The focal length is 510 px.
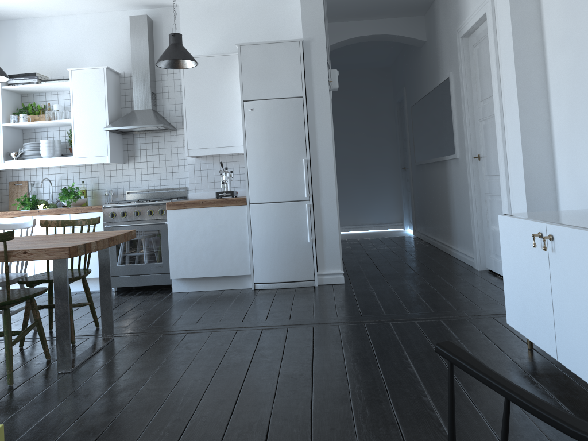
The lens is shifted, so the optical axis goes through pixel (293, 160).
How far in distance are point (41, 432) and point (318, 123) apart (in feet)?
11.2

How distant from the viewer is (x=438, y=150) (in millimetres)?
6341

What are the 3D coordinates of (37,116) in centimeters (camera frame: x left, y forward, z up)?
(286, 564, 49)

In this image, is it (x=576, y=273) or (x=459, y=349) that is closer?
(x=459, y=349)

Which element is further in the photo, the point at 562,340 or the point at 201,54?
the point at 201,54

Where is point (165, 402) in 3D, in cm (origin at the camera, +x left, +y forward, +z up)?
(60, 236, -113)

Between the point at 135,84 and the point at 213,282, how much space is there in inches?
92.6

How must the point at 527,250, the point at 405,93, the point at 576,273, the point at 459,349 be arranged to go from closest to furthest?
the point at 459,349
the point at 576,273
the point at 527,250
the point at 405,93

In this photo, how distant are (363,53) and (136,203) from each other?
4982mm

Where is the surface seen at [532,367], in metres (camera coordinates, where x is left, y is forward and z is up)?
(-1.18, 2.50, -1.03)

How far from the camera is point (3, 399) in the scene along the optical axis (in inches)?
99.1

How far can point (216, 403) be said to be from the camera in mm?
2310

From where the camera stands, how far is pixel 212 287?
4.90 metres

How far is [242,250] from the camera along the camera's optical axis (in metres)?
4.83

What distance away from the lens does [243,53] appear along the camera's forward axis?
4.91 m

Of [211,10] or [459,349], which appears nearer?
[459,349]

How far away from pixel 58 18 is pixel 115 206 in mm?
2448

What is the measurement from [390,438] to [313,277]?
9.46ft

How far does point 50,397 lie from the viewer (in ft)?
8.23

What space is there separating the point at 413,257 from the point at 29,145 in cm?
458

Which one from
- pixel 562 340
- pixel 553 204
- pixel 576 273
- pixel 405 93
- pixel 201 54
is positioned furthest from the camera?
pixel 405 93

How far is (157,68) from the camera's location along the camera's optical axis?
228 inches

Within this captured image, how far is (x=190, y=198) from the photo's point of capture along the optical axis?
557 centimetres
